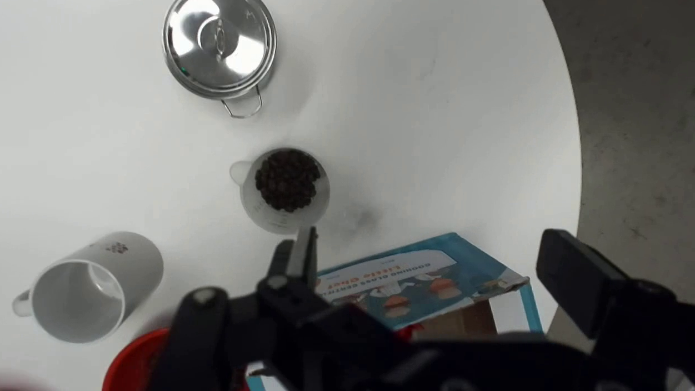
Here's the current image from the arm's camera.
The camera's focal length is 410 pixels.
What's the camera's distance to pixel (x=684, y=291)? 1.414 m
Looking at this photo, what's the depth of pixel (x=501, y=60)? 0.460 m
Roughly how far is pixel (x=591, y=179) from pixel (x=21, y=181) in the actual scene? 1.446 m
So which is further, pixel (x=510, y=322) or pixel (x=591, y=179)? Pixel (x=591, y=179)
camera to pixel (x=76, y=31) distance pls 0.428 m
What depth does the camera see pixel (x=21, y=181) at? 0.448 m
